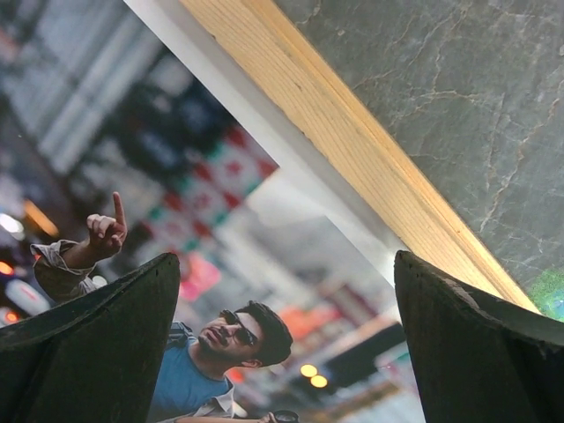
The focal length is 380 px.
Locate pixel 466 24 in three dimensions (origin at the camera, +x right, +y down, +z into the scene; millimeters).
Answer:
(62, -62, 125)

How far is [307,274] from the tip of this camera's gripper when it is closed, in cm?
2.7

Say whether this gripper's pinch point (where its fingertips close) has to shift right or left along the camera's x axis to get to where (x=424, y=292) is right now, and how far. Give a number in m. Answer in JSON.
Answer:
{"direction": "right", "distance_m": 0.042}

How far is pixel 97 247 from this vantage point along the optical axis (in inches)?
7.31

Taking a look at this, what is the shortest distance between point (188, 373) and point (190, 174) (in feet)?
0.388

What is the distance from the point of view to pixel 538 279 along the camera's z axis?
0.157 m

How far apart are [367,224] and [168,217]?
8.7cm

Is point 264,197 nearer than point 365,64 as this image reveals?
No

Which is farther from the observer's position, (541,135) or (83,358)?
(541,135)

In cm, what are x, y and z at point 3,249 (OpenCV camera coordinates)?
(-14.2, 2.0, 19.6)

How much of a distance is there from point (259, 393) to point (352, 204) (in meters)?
0.124

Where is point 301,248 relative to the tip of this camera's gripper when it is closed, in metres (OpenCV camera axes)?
(0.008, -0.003, 0.017)

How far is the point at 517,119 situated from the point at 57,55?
0.573 feet

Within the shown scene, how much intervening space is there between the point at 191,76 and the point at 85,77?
0.145 feet

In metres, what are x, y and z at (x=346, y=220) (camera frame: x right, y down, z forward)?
(0.027, 0.004, 0.158)

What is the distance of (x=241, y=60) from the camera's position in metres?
0.125

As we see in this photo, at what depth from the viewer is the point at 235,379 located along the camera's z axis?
0.208m

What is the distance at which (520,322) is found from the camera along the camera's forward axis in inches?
3.08

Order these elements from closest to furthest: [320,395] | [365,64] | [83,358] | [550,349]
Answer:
[550,349], [83,358], [365,64], [320,395]

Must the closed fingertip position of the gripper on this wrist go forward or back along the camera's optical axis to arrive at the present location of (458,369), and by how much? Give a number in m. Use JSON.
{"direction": "back", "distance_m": 0.058}

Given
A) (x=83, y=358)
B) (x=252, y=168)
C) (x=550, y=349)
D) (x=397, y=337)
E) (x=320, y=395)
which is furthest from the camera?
(x=320, y=395)

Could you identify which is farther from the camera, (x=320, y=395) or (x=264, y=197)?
(x=320, y=395)

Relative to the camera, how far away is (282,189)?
0.157 m

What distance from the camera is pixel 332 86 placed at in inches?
5.24

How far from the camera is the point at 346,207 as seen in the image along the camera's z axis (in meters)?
0.155

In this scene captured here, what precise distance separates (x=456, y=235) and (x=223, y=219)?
0.096 m

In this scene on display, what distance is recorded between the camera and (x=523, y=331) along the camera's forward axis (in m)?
0.072
